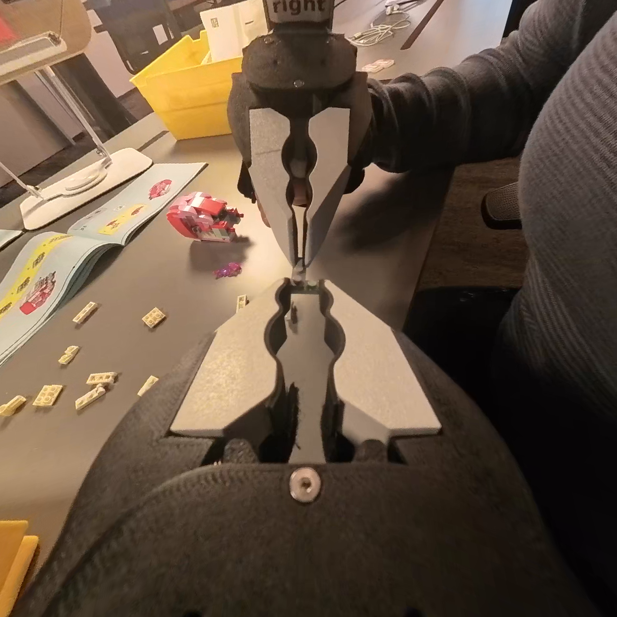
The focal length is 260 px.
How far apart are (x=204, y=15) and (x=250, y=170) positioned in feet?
1.564

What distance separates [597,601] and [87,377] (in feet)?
1.193

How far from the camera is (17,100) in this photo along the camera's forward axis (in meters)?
2.718

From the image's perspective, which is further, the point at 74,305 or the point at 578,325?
the point at 74,305

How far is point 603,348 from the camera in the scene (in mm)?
126

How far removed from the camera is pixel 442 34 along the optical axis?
529 millimetres

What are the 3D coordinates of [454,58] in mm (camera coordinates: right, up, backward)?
(250, 428, -444)

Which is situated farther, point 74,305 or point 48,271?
point 48,271

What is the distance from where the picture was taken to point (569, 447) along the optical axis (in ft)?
0.488

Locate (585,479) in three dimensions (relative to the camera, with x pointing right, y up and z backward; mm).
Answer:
(151, -93, -141)

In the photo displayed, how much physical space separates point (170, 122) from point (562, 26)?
55.0 cm

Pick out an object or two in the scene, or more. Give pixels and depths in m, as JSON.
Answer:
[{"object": "red model", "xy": [203, 217], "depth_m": 0.258}, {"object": "counter", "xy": [140, 273], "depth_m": 0.290}, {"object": "small studded plate", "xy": [305, 289], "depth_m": 0.143}, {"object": "yellow bin", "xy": [187, 90], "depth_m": 0.421}]

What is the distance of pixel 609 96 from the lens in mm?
115

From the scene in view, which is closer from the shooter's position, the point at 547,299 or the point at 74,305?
the point at 547,299

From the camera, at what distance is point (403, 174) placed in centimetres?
30.0

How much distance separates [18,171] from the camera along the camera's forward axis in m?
2.836

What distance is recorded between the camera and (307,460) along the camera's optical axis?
0.504 ft

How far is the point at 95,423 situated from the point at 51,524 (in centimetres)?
5.8
